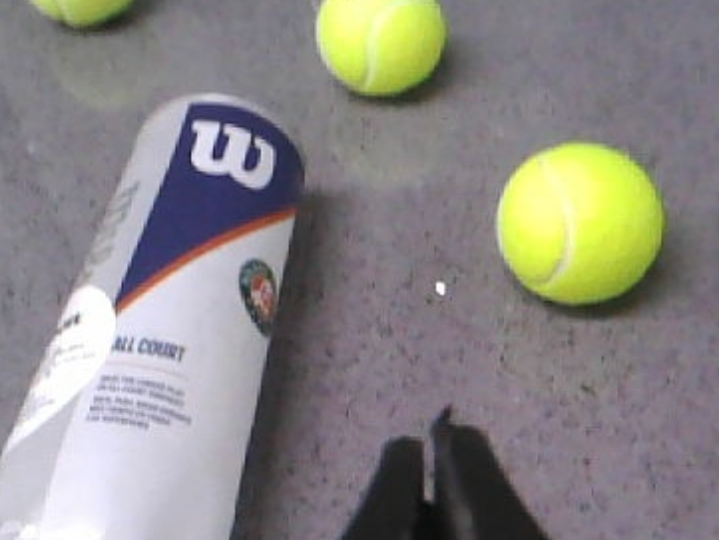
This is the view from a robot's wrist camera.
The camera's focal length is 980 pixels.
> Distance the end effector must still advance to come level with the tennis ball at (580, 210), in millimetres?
about 255 mm
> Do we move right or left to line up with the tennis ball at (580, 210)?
right
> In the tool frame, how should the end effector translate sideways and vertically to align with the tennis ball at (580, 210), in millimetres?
57 mm to the right, 50 mm down
